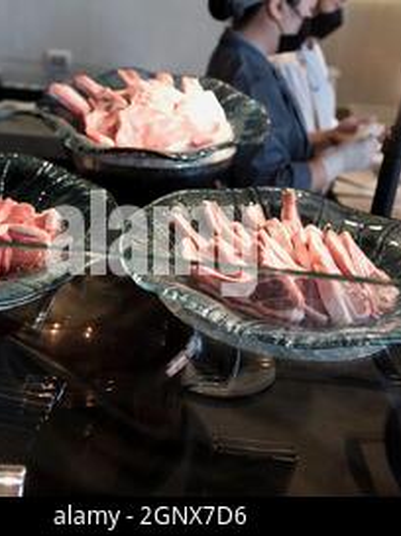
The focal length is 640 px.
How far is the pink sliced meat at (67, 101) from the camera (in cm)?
87.5
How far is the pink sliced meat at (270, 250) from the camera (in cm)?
67.1
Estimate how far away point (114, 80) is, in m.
0.854
